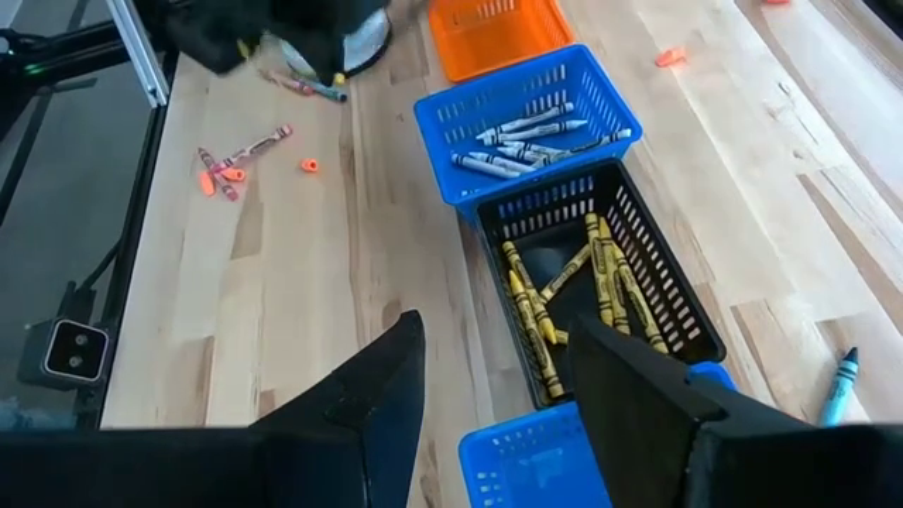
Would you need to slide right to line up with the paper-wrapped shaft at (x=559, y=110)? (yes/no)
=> yes
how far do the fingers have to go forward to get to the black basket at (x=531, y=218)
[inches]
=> 9.7 inches
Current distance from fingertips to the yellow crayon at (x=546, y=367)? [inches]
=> 8.4 inches
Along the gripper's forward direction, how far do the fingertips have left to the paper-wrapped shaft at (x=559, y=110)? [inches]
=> 13.3 inches
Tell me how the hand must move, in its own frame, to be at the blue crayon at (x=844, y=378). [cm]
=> 22.9 centimetres right; 11.7 centimetres down; 14.2 centimetres forward
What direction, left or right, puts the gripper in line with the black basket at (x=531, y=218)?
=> right
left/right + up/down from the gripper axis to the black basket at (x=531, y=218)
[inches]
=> 1.7 inches right; 1.7 inches down
